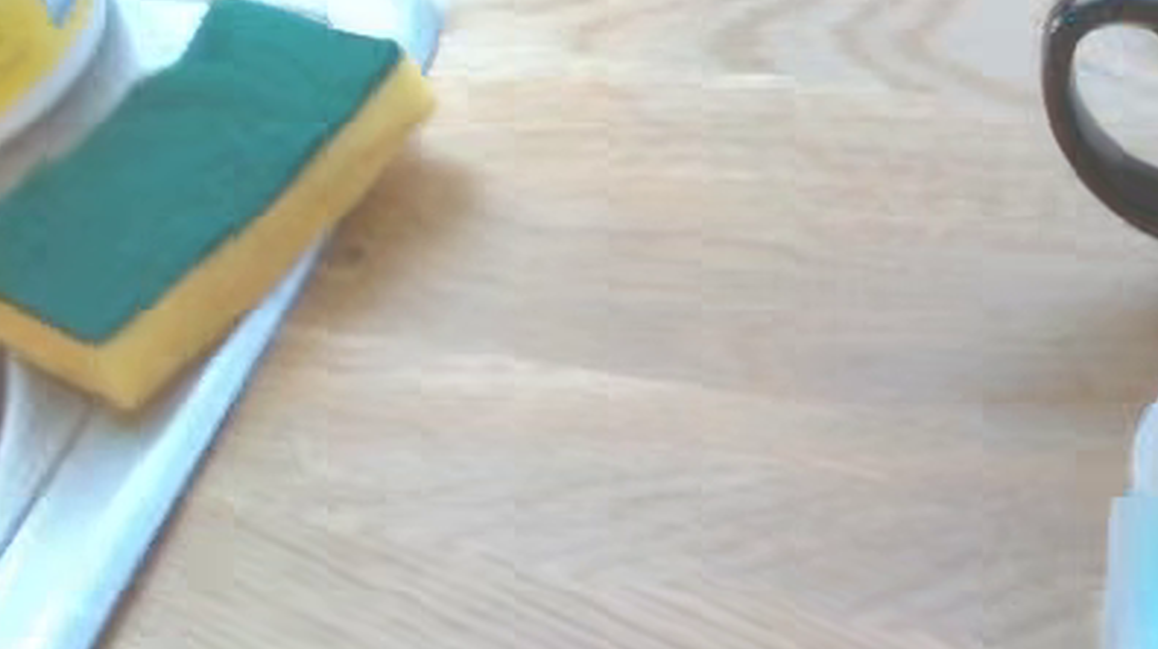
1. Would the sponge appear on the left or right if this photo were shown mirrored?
Right.
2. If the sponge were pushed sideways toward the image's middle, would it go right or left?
Right.
